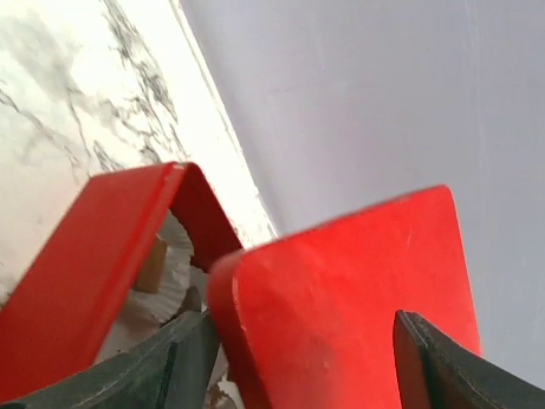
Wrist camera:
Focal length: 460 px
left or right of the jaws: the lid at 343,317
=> right
